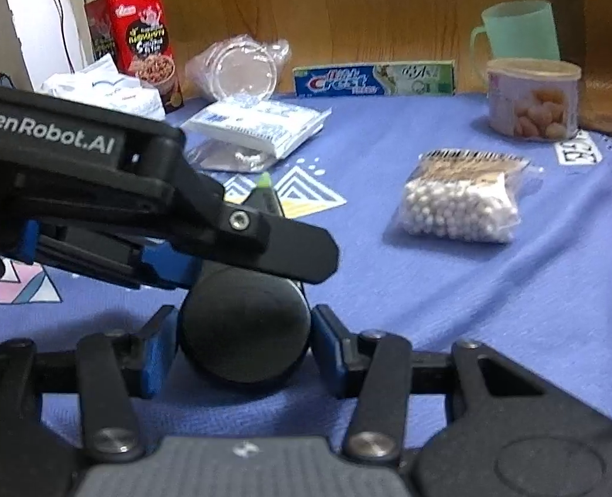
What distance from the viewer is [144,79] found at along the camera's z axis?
513 millimetres

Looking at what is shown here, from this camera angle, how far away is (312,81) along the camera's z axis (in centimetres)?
49.7

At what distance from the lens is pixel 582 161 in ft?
0.81

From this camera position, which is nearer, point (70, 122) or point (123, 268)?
point (70, 122)

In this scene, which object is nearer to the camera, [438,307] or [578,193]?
[438,307]

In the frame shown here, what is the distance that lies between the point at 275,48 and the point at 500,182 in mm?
434

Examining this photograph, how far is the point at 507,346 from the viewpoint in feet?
0.48

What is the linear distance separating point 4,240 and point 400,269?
0.16 metres

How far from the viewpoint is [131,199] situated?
3.53 inches

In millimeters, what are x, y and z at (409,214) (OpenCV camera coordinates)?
(51, -16, 211)

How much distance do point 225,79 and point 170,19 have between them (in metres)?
0.26

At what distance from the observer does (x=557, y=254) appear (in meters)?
0.18

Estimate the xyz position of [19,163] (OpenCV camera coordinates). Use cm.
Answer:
(-6.2, -1.8, 7.9)

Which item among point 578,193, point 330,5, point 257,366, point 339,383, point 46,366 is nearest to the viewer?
point 46,366

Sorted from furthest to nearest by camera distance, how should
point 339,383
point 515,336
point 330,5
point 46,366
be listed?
1. point 330,5
2. point 515,336
3. point 339,383
4. point 46,366

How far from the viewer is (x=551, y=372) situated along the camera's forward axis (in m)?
0.13

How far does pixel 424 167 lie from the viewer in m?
0.23

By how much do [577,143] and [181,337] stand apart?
30.3cm

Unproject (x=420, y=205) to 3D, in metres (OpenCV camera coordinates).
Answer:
(0.056, -0.020, 0.207)

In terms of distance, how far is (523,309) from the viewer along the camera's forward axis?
0.16 metres

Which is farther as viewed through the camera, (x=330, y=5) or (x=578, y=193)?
(x=330, y=5)

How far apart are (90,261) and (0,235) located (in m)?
0.05

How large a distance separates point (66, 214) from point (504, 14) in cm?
45.2
